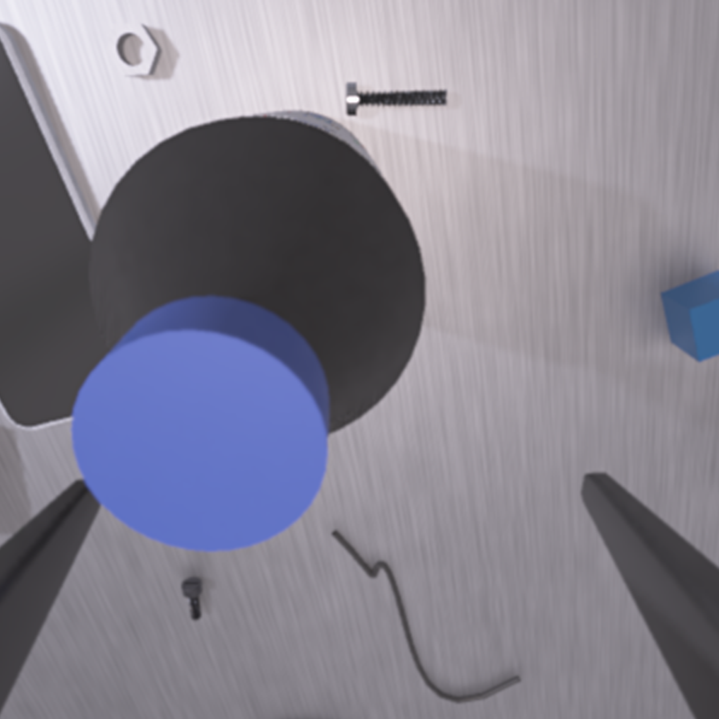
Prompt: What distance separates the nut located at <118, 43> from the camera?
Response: That's 23.1 centimetres.

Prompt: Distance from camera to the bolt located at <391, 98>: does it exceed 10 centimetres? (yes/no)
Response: yes

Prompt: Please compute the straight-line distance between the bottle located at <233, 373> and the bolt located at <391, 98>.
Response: It comes to 19.9 centimetres.

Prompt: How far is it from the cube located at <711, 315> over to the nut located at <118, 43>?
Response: My estimate is 25.2 centimetres.

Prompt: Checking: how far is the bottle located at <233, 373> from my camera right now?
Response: Close to 6.8 centimetres.

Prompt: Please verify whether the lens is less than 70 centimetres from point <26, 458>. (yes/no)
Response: yes

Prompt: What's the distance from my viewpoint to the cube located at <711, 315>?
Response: That's 25.7 centimetres.

